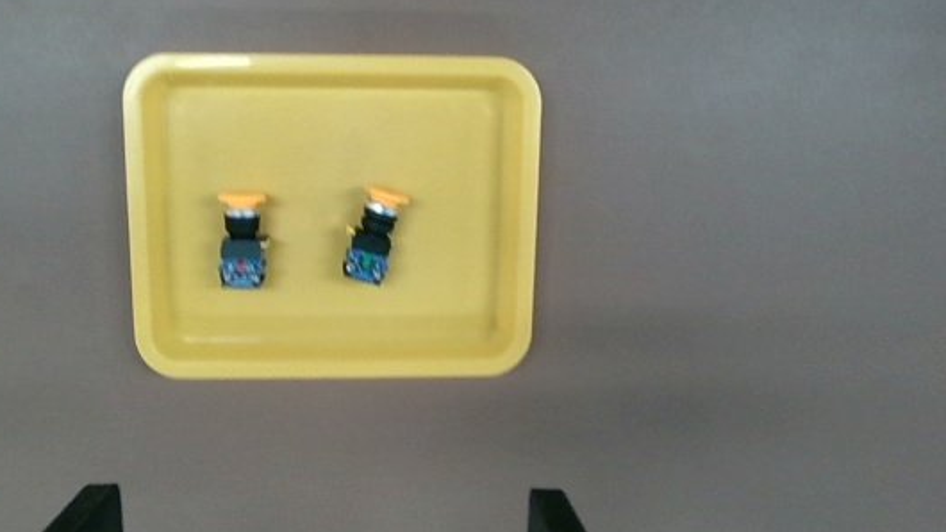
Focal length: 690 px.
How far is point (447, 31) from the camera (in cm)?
57.1
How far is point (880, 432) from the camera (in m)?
0.65
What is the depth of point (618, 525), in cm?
65.4
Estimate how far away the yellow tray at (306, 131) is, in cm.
56.7
